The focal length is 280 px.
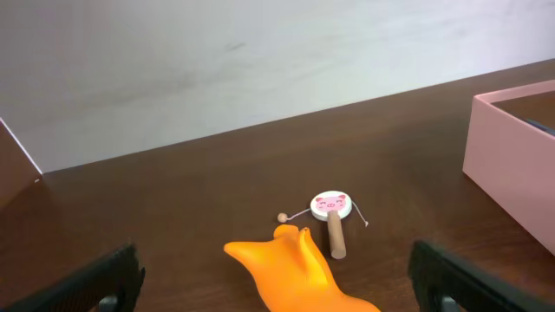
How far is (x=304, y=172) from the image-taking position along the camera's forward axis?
43.5 centimetres

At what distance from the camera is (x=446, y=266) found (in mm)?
76

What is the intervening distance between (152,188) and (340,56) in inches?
17.43

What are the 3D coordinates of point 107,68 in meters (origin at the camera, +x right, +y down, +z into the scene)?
(-0.344, -0.179, 0.562)

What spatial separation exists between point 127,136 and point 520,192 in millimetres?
687

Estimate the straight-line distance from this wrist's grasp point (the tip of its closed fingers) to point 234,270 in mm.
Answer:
233

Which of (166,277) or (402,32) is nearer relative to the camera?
(166,277)

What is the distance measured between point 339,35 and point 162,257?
49.4 cm

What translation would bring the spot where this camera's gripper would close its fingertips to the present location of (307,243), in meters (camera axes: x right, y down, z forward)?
(0.023, 0.033, 0.120)

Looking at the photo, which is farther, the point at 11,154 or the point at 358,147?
the point at 11,154

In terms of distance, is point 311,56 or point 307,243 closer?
point 307,243

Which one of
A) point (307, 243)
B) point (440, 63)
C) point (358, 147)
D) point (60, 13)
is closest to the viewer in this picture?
point (307, 243)

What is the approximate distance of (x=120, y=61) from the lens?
55.8cm

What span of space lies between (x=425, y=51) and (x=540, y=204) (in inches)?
16.73

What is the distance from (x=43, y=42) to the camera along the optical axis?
0.536m

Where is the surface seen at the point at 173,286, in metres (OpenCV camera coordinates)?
(-0.114, 0.141, 0.304)

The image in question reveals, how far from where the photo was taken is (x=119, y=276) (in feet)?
0.267

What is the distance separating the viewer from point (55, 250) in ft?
1.321

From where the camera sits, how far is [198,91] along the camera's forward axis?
23.38 inches

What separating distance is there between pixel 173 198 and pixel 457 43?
24.51 inches

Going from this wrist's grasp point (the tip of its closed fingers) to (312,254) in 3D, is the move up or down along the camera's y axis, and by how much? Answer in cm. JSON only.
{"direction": "down", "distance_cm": 3.9}

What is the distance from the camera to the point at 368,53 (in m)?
0.571

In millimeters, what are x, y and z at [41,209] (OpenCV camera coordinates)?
(-445, 99, 522)

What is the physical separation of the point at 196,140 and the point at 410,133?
0.438 m

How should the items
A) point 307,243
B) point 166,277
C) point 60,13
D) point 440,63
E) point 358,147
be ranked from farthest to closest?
point 440,63, point 60,13, point 358,147, point 166,277, point 307,243

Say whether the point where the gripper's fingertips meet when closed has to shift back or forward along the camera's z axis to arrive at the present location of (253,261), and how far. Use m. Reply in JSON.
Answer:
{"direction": "forward", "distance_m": 0.142}

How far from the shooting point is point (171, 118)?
0.619 metres
